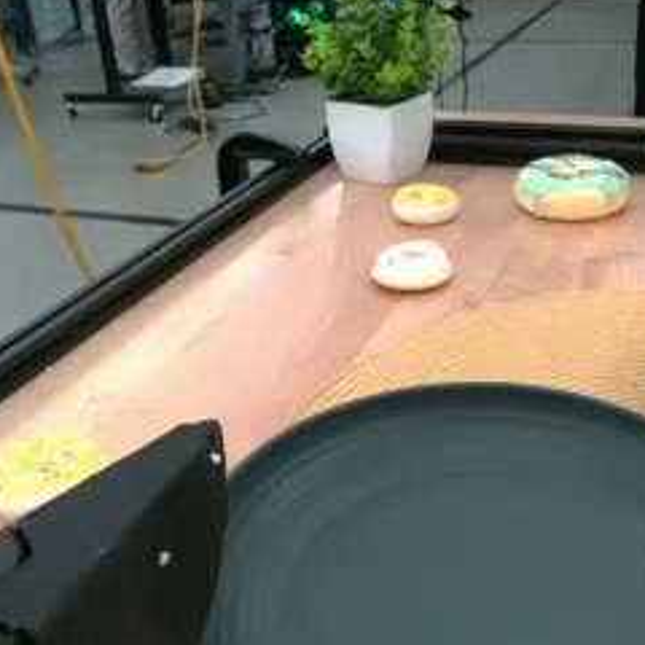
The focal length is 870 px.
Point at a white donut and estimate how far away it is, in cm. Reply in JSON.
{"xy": [412, 267], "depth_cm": 53.9}
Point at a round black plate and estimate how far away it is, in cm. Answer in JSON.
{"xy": [482, 608], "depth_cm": 28.8}
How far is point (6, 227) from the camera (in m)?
3.242
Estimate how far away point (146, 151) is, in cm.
398.9
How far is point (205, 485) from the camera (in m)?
0.095
